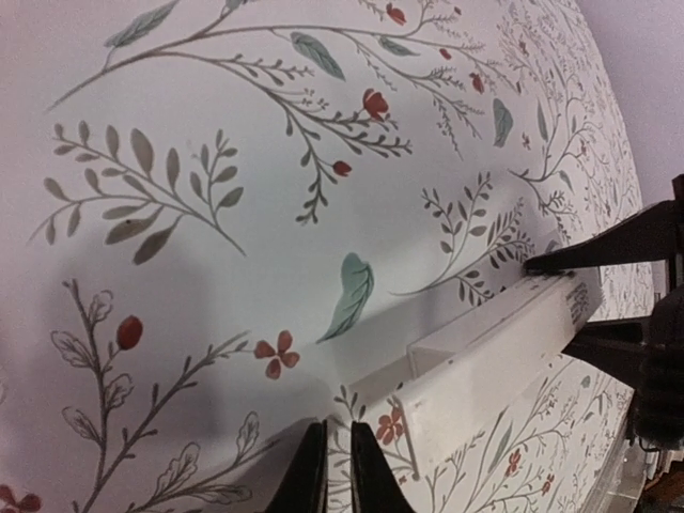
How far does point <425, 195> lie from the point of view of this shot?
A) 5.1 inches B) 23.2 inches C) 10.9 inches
A) 5.1 inches

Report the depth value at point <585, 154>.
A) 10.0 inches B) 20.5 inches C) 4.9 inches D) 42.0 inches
A) 10.0 inches

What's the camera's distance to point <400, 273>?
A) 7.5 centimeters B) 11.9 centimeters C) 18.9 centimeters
B) 11.9 centimeters

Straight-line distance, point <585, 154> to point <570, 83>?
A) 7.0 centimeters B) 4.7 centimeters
A) 7.0 centimeters

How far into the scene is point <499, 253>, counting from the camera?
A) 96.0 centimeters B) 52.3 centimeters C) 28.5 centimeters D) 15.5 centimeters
D) 15.5 centimeters

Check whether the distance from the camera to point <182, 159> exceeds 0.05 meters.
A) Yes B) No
A) Yes

